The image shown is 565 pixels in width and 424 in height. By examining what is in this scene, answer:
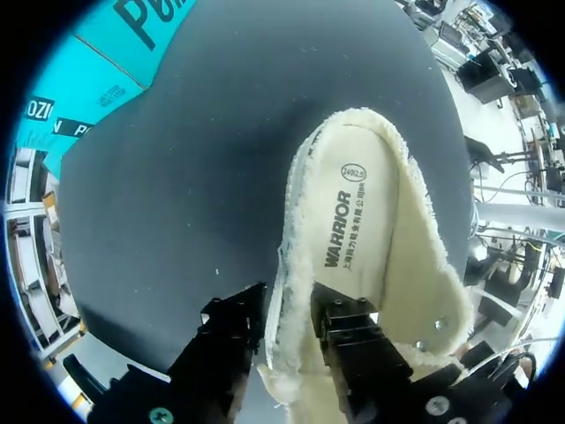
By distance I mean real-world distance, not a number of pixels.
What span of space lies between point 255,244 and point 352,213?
0.08 metres

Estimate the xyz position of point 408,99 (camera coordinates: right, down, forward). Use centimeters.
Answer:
(18.8, -16.9, 19.1)

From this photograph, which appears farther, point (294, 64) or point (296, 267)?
point (294, 64)

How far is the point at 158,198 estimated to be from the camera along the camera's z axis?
15.3cm

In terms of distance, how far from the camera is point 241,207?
0.16 meters

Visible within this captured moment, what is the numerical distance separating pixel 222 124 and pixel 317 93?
0.11 metres

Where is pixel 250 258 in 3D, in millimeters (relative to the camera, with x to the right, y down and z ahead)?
(-27, 38, 154)

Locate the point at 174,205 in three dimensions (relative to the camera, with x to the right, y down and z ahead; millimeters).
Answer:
(-100, -7, 153)

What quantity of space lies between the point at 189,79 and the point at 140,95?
7.6 centimetres

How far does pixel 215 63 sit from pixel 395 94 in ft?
0.81

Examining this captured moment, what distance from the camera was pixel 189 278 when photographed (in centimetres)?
14.8

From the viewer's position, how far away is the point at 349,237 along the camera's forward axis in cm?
13.2

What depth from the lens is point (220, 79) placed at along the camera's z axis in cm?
17.0

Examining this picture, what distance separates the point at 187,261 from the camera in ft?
0.49

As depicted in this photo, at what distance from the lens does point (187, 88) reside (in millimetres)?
166

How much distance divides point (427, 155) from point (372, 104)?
0.323ft

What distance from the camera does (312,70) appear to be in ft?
0.59

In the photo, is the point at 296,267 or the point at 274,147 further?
the point at 274,147

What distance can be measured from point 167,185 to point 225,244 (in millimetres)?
82

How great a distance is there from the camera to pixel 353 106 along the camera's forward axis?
0.18 meters

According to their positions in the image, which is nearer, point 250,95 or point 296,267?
point 296,267
